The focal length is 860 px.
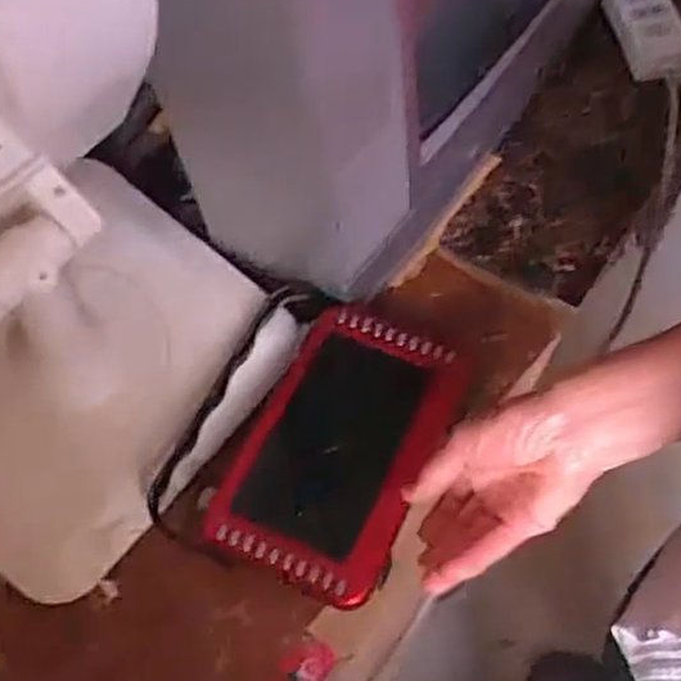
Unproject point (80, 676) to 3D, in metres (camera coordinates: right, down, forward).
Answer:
(-0.175, 0.226, 0.575)

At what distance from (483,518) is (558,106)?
16.65 inches

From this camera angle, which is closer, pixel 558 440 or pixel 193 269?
pixel 558 440

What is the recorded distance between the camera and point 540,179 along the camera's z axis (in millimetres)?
764

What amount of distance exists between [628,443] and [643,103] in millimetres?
410

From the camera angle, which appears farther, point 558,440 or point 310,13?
point 310,13

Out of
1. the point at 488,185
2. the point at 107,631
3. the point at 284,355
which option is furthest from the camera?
the point at 488,185

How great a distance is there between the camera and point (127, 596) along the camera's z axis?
0.591m

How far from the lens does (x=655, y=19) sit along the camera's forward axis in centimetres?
79.2

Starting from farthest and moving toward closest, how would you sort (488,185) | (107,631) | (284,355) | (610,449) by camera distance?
(488,185), (284,355), (107,631), (610,449)

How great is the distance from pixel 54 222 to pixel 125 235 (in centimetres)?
17.0

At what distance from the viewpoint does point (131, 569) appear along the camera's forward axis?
0.595 m

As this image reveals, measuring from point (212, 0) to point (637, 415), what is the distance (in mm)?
422

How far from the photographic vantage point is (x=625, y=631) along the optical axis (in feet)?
1.611

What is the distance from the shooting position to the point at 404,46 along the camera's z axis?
0.766 metres

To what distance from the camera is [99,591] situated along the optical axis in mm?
591

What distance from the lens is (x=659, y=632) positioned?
0.460 metres

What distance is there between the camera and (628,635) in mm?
489

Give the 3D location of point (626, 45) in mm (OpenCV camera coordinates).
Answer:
(262, -270, 788)

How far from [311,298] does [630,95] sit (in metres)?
0.355

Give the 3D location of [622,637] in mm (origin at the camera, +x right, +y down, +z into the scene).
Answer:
(166, 175, 496)

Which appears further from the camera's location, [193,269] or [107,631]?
[193,269]

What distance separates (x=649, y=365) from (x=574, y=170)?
0.340 m
